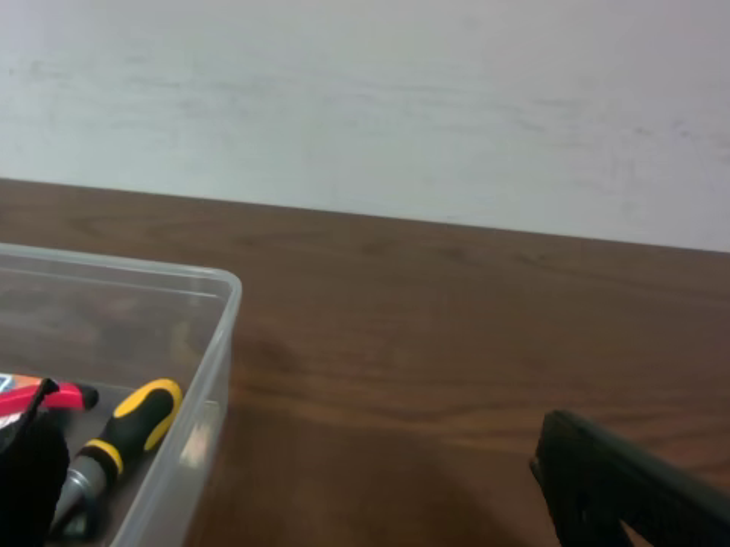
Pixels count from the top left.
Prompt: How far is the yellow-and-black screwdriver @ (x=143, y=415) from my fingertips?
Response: I estimate 212 mm.

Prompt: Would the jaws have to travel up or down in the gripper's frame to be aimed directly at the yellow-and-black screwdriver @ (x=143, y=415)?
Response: It's down.

